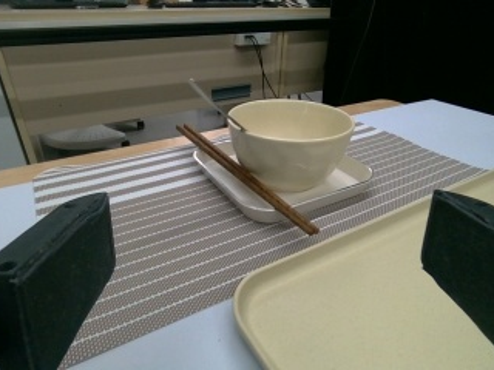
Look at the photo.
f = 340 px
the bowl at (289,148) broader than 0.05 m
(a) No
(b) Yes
(b) Yes
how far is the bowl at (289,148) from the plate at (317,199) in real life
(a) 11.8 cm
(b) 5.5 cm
(b) 5.5 cm
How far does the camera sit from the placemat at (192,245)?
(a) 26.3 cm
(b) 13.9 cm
(a) 26.3 cm
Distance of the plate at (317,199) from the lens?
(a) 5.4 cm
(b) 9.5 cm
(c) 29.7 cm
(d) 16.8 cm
(c) 29.7 cm
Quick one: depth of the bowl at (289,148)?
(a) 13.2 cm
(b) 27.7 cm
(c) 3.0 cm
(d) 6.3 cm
(b) 27.7 cm
